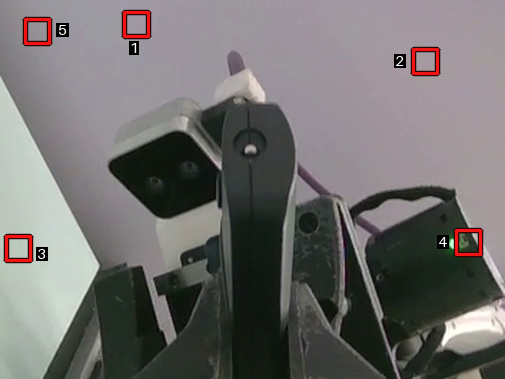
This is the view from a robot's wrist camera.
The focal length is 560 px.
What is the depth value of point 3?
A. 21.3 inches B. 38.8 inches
A.
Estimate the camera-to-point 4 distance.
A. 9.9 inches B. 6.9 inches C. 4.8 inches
A.
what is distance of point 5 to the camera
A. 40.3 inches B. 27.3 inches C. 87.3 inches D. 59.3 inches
B.
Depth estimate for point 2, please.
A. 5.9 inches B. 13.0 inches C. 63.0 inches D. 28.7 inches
D.
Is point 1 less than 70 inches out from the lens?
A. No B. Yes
B.
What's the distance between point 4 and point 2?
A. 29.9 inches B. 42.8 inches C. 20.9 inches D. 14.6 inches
C.
